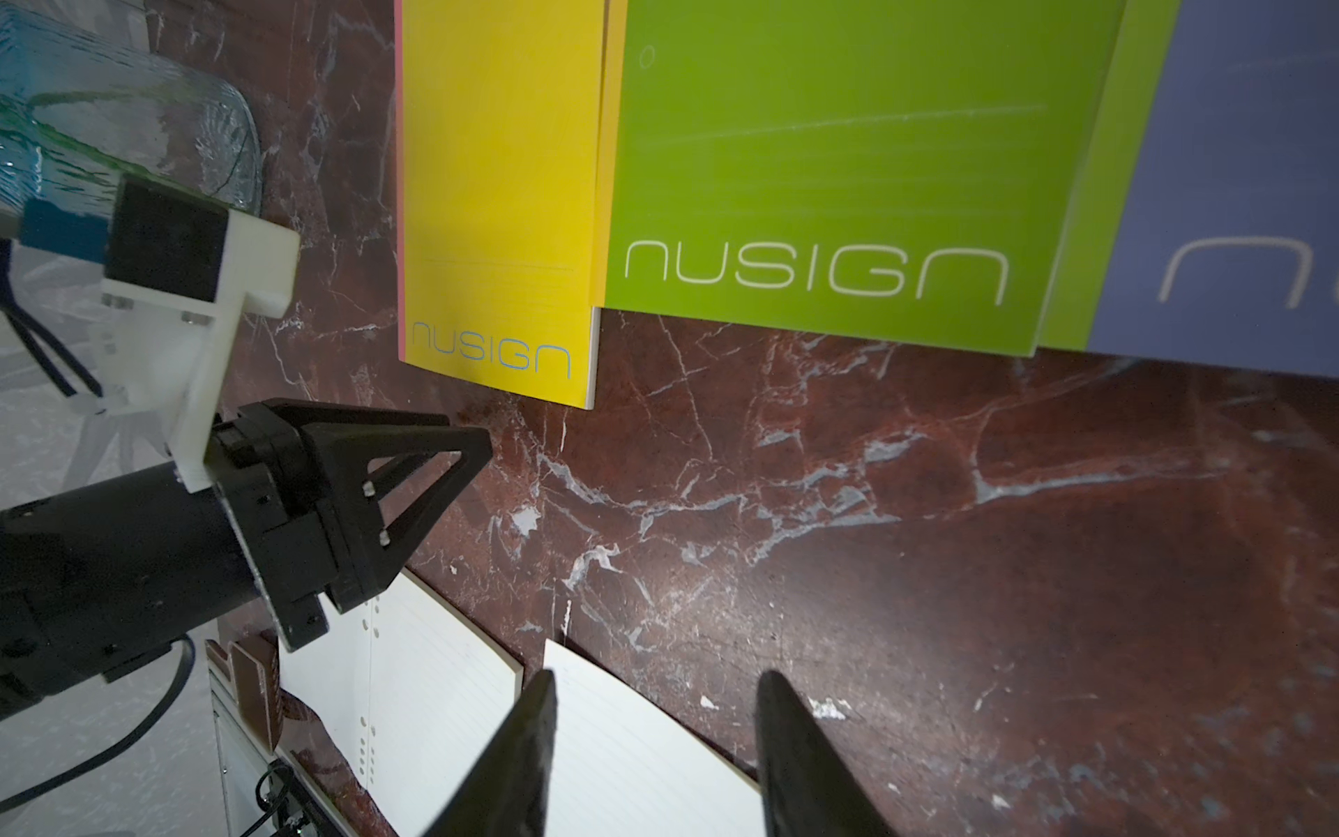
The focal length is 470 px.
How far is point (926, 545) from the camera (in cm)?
14.6
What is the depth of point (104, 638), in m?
0.144
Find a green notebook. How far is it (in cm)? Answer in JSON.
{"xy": [853, 146], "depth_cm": 13.5}
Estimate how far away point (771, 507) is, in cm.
17.2
